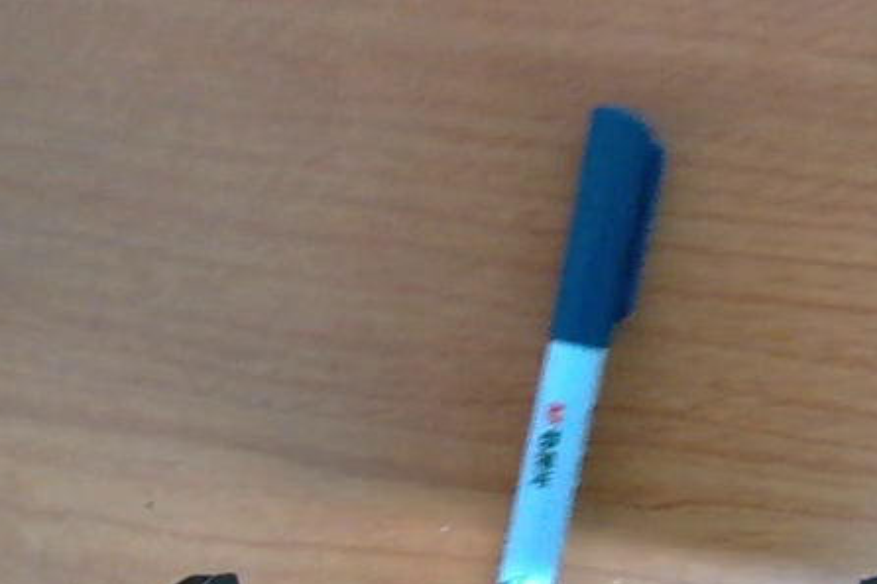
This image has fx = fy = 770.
the pen near x=583, y=364–the blue cap near x=620, y=219 distance (mm): 26
the blue cap real width (mm): 14
the blue cap length estimate (mm): 41
